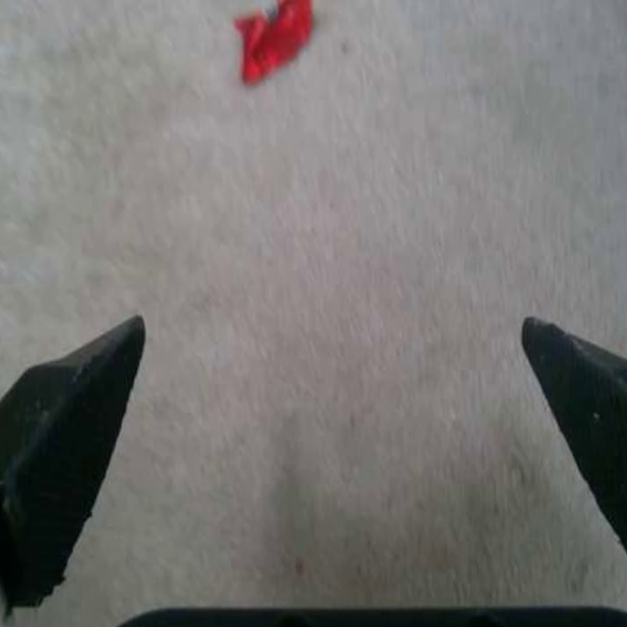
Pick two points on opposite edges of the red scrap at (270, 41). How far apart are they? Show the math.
Real span ~ 5.5 cm
Edges: (241, 45), (308, 37)
Span in pixels = sqrt((308 - 241)**2 + (45 - 37)**2) = 67 px
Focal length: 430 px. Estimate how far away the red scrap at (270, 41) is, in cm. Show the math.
Distance from the camera = focal length * real span / span in pixels = 430 * 5.5 / 67 = 35.3 cm
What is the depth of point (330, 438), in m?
0.215
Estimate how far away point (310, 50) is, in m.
0.344
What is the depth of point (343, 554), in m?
0.192
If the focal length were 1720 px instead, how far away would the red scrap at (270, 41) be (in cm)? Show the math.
Distance from the camera = focal length * real span / span in pixels = 1720 * 5.5 / 67 = 141.2 cm
